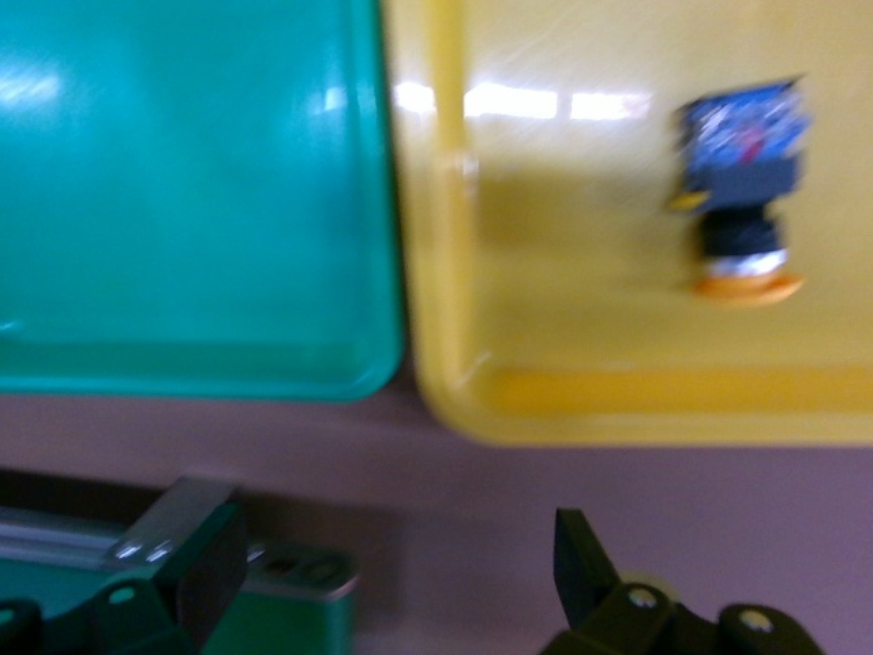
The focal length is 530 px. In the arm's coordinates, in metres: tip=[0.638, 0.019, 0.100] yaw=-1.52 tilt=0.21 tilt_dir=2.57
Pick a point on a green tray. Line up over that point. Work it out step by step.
Green tray: at (198, 232)
Where the gripper would land: (436, 412)
Gap right in the image ≈ -0.117 m
Gap up in the image ≈ 0.078 m
Image right, in the arm's axes = (cos(yaw), sin(yaw)) = (cos(-1.52), sin(-1.52)) = (0.051, -0.999)
Image up, in the arm's axes = (-sin(yaw), cos(yaw)) = (0.999, 0.051)
Move = gap right × image right + gap up × image up = -0.117 × (0.051, -0.999) + 0.078 × (0.999, 0.051) = (0.072, 0.121) m
New position = tip + move = (0.638, 0.019) + (0.072, 0.121) = (0.710, 0.140) m
Length of the move = √(0.072² + 0.121²) = 0.141 m
Already lined up (within 0.02 m)? 0.141 ≥ 0.02, so no
